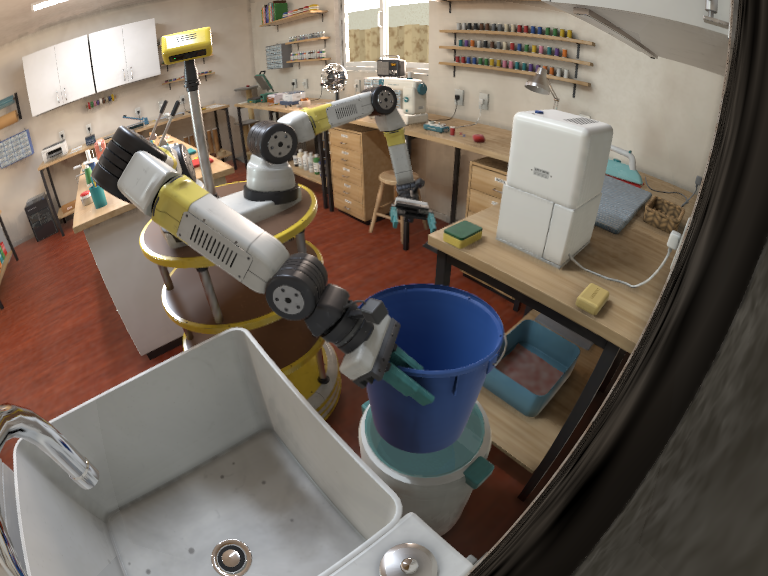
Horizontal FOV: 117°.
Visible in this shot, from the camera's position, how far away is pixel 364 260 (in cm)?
253.7

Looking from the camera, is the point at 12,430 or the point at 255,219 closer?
the point at 12,430

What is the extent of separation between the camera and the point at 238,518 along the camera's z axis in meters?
0.661

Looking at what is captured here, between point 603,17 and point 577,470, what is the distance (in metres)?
0.774

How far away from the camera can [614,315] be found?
715mm

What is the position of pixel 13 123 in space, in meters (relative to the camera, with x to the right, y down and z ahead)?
(-4.183, -1.857, 2.467)

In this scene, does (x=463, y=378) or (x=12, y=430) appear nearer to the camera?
(x=12, y=430)

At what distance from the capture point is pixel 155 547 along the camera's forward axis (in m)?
0.572

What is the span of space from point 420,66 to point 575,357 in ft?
8.001

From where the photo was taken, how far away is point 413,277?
236.5cm

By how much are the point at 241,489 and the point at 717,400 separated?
87.8cm

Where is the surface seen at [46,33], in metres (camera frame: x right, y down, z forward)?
(-3.830, -2.888, 2.307)

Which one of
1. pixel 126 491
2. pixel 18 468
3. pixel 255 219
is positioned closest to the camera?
pixel 18 468

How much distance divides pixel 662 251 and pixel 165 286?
163.9cm

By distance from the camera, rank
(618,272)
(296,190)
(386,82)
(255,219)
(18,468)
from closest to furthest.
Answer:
(18,468) < (618,272) < (255,219) < (296,190) < (386,82)

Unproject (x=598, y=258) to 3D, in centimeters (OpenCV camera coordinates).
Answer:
(58.2, -8.0, 90.7)

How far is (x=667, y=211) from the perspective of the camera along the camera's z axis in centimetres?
116.6

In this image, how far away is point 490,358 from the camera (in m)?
0.588

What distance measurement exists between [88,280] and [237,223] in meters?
2.939

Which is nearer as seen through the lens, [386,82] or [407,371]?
[407,371]

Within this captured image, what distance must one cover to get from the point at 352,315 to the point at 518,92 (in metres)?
2.179

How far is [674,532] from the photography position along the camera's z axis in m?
0.196

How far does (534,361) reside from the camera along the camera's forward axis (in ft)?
4.782
